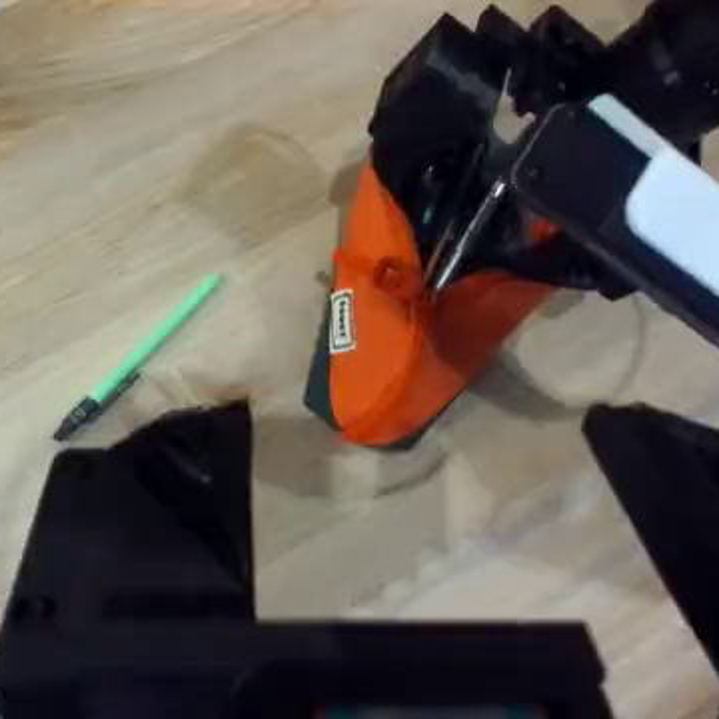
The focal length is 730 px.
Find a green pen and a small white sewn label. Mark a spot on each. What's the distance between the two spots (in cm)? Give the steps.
Green pen: pixel (122, 378), depth ~ 45.6 cm
Small white sewn label: pixel (344, 298), depth ~ 43.3 cm
Offset across the image ~ 14.4 cm
Depth offset = 45.6 - 43.3 = 2.3 cm
Total distance = sqrt(offset across the image**2 + depth offset**2) = sqrt(14.4**2 + 2.3**2) = 14.6 cm
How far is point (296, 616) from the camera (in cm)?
45.0
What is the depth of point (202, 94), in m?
0.50
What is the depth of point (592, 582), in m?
0.47
